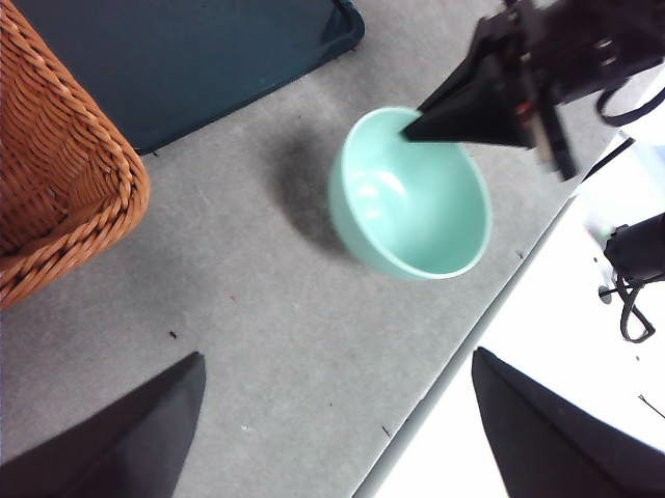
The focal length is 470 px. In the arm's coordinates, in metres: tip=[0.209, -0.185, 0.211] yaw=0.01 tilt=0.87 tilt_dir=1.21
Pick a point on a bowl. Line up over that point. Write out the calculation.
Bowl: pixel (410, 193)
Spot straight below the gripper: (217, 423)
Gap right in the picture ≈ 0.127 m
Gap up in the picture ≈ 0.170 m
Picture right, in the arm's axes = (cos(yaw), sin(yaw)) = (cos(0.01), sin(0.01)) = (1.000, 0.010)
Picture up, in the arm's axes = (-sin(yaw), cos(yaw)) = (-0.010, 1.000)
Move = gap right × picture right + gap up × picture up = 0.127 × (1.000, 0.010) + 0.170 × (-0.010, 1.000) = (0.125, 0.171) m
New position = tip + move = (0.209, -0.185) + (0.125, 0.171) = (0.334, -0.014) m
Distance to move = √(0.125² + 0.171²) = 0.212 m
Lined up already (within 0.02 m)? 0.212 ≥ 0.02, so no
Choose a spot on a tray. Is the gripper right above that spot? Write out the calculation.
Tray: pixel (188, 53)
Spot straight below the gripper: (217, 423)
Gap right in the picture ≈ -0.050 m
Gap up in the picture ≈ 0.257 m
Picture right, in the arm's axes = (cos(yaw), sin(yaw)) = (cos(0.01), sin(0.01)) = (1.000, 0.010)
Picture up, in the arm's axes = (-sin(yaw), cos(yaw)) = (-0.010, 1.000)
Move = gap right × picture right + gap up × picture up = -0.050 × (1.000, 0.010) + 0.257 × (-0.010, 1.000) = (-0.053, 0.257) m
New position = tip + move = (0.209, -0.185) + (-0.053, 0.257) = (0.156, 0.072) m
Distance to move = √((-0.053)² + 0.257²) = 0.262 m
Lined up (within 0.02 m)? 0.262 ≥ 0.02, so no
